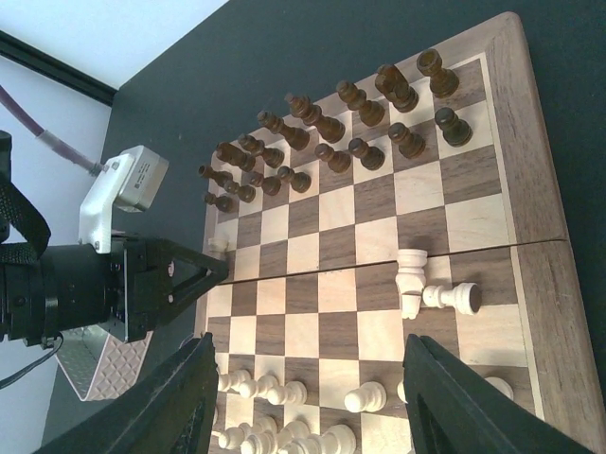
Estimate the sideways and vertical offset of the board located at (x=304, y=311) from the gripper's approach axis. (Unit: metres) 0.002 left, 0.097 down
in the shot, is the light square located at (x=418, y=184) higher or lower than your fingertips higher
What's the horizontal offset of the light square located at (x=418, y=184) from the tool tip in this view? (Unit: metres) 0.068 right
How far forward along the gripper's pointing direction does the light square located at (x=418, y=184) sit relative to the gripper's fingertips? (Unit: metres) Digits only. 0.148
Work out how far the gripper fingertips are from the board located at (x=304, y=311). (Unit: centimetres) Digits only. 17.0
